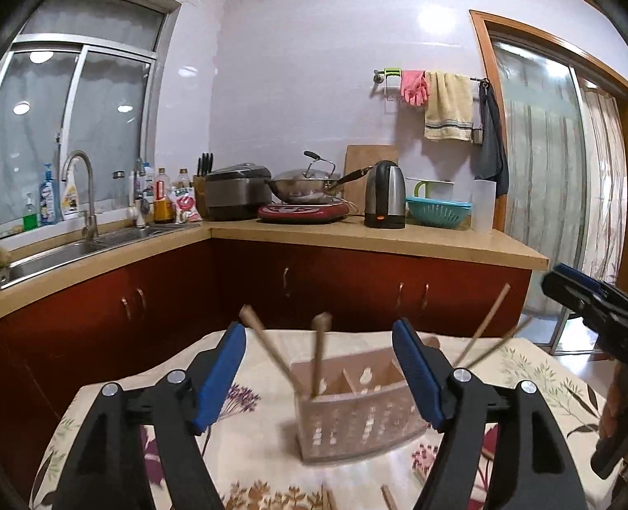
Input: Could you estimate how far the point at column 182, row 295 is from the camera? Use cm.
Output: 77.9 centimeters.
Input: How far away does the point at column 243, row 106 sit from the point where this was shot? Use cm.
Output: 132.9 centimeters.
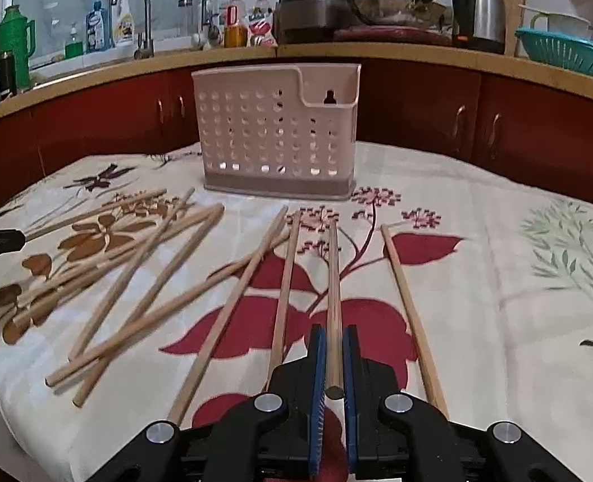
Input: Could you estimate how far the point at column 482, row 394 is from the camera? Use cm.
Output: 15.8 centimeters.
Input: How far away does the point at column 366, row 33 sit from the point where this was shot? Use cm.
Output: 87.1 centimeters.
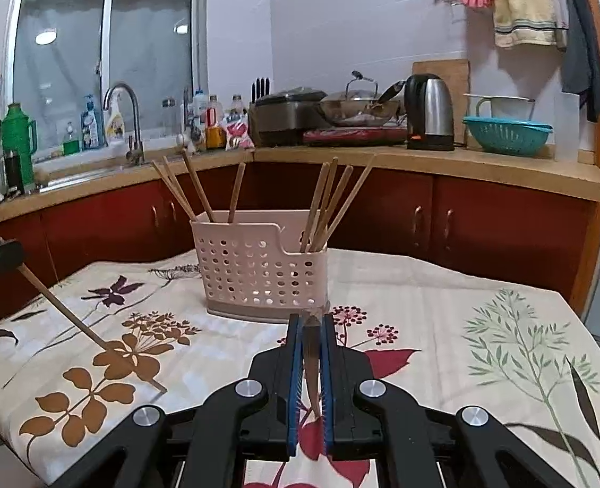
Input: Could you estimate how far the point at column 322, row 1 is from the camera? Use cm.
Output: 137.9 centimeters.
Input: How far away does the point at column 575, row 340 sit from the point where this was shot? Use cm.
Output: 31.7 centimeters.
